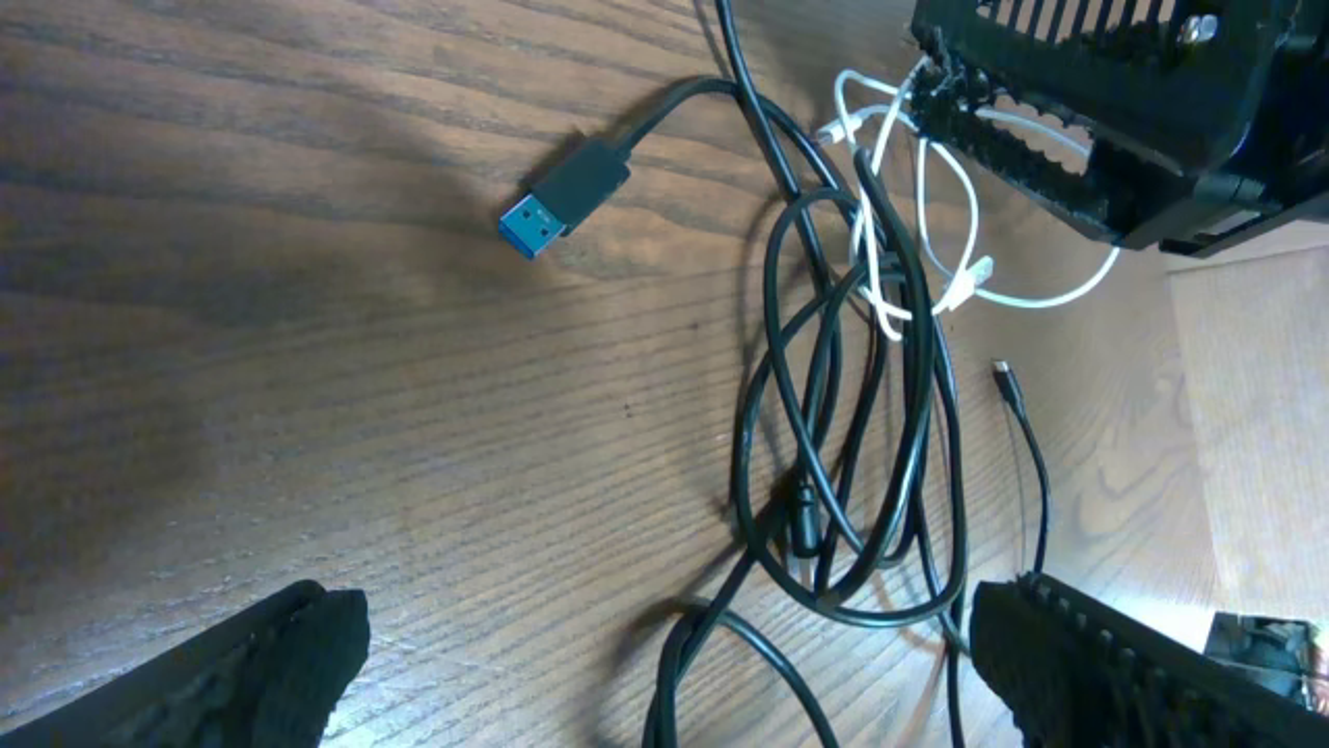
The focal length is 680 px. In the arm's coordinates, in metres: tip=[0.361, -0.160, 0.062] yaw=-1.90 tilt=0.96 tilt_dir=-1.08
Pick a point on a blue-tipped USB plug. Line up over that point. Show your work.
Blue-tipped USB plug: at (588, 175)
Spot straight below the gripper: (434, 573)
Offset right in the picture ≈ 0.032 m
Offset up in the picture ≈ 0.101 m
Picture right, in the arm's axes = (cos(yaw), sin(yaw)) = (cos(-1.90), sin(-1.90)) = (-0.323, -0.946)
Picture up, in the arm's axes = (-sin(yaw), cos(yaw)) = (0.946, -0.323)
Move = offset right × picture right + offset up × picture up = 0.032 × (-0.323, -0.946) + 0.101 × (0.946, -0.323) = (0.085, -0.063) m
Goal = tip + move = (0.361, -0.160) + (0.085, -0.063) = (0.446, -0.223) m
Length of the move = √(0.085² + (-0.063)²) = 0.106 m
Lined up before the move (within 0.02 m)? 0.106 ≥ 0.02, so no
